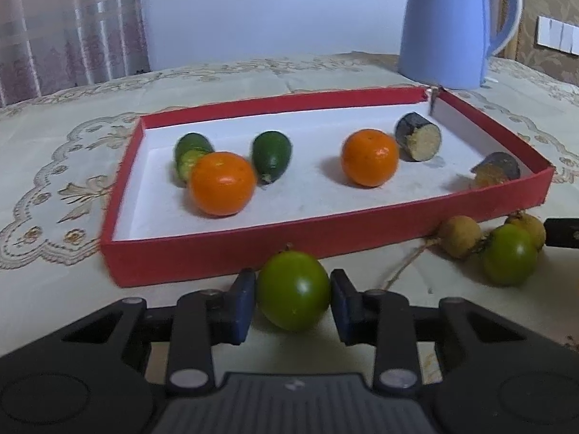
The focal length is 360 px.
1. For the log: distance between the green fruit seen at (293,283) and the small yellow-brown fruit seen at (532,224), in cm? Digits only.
15.6
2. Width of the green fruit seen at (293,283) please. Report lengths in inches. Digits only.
1.2
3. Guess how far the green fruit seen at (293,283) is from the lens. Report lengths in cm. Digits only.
13.5
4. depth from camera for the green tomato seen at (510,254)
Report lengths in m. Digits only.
0.165
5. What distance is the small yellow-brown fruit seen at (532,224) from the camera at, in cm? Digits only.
18.5
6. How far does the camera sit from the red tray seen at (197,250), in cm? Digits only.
17.2
